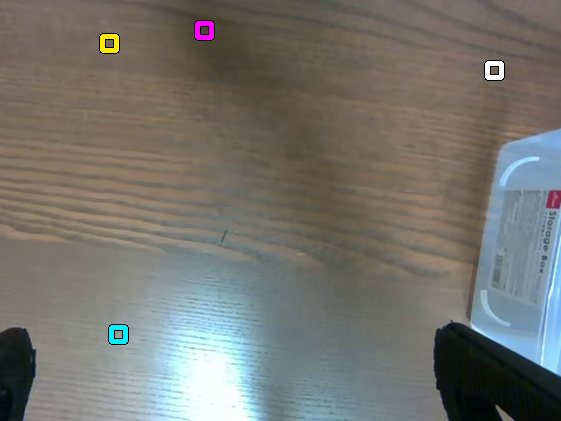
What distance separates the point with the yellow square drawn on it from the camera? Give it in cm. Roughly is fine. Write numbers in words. Thirty centimetres.
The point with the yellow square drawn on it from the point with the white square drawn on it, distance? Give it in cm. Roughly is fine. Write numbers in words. Thirty-two centimetres.
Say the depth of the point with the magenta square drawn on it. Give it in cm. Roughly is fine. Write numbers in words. Thirty centimetres.
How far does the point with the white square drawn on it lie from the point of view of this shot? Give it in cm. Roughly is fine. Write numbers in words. Thirty-three centimetres.
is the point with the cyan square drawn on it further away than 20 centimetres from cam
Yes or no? Yes.
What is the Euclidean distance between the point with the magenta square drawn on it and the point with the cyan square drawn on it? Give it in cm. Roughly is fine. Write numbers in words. Twenty-six centimetres.
